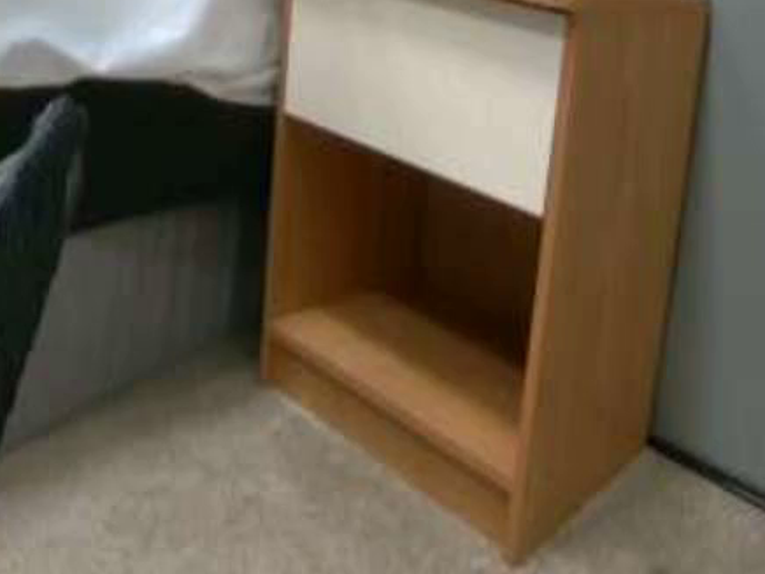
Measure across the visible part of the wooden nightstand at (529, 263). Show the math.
Physical size ≈ 46.7 cm
Edges: (271, 226), (669, 284)
Size in the image = √((669 - 271)² + (284 - 226)²) = 402 px
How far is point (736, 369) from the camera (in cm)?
95.3
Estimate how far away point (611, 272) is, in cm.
87.1
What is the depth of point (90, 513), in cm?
81.7
